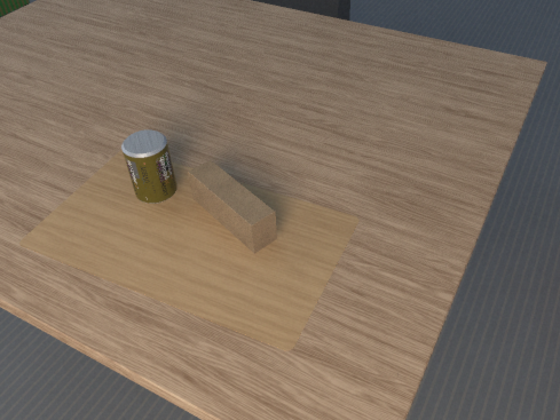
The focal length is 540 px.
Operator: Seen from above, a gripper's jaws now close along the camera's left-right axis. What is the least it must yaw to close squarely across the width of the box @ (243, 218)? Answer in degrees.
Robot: 38°.
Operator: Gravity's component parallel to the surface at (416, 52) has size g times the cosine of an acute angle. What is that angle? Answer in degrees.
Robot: 90°.
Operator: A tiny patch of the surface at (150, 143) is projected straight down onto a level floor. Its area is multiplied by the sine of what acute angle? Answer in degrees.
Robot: 90°.
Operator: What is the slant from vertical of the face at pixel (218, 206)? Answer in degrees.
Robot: 1°.
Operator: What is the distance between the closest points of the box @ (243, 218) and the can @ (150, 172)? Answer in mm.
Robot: 36 mm.
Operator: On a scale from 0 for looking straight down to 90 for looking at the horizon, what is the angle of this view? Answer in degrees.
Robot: 46°.
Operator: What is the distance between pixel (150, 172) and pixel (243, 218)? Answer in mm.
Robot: 189 mm.
